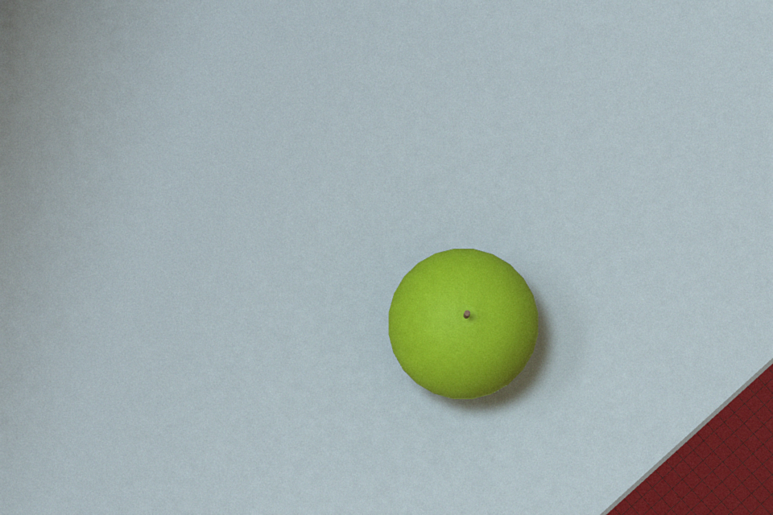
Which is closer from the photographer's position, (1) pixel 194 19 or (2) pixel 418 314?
(2) pixel 418 314

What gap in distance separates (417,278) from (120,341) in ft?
0.475

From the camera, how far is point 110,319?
97.7 centimetres

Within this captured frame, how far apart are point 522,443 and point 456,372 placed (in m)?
0.067

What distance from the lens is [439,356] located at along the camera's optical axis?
0.920 metres

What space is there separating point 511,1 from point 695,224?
13.4 centimetres

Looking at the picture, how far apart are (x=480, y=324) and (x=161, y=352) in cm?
15.4

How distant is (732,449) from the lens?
1.844 metres

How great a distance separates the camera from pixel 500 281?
0.926 m

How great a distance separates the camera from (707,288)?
3.219ft

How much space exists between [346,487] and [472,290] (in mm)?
115

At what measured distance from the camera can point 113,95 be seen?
99.2cm

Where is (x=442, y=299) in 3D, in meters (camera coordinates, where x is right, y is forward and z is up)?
(0.024, 0.919, -0.018)

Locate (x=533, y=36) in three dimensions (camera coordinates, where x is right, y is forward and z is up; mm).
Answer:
(68, 998, 103)

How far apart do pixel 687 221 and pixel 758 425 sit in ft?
2.935

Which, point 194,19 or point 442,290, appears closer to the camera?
point 442,290

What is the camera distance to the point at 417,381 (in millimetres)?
939

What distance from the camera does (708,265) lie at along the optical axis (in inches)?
38.69

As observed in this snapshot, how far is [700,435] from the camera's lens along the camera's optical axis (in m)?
1.845

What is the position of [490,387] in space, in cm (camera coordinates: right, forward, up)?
(4.5, 93.2, -5.6)
